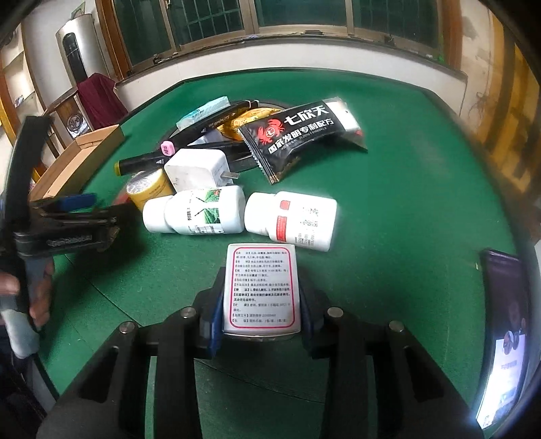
I'd like the distance from the camera to pixel (300, 307). Measure in mm.
89mm.
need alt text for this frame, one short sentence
A gripper's black fingers close around a small white item with red and black print on a cluttered green table.
Is pixel (272, 377) nearer the camera than pixel (148, 106) is? Write 1 for yes and 0 for no.
1
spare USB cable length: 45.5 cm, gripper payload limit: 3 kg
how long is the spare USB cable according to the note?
The spare USB cable is 45.5 cm long.
Seen from the camera, which is farther off, pixel (361, 163) or pixel (379, 322)?
Pixel (361, 163).
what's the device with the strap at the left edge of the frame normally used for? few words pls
taking photos
Would the point at (261, 287) be more than 210mm from the camera in this shot? Write 1 for yes and 0 for no.
0
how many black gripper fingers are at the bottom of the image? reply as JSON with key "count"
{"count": 2}
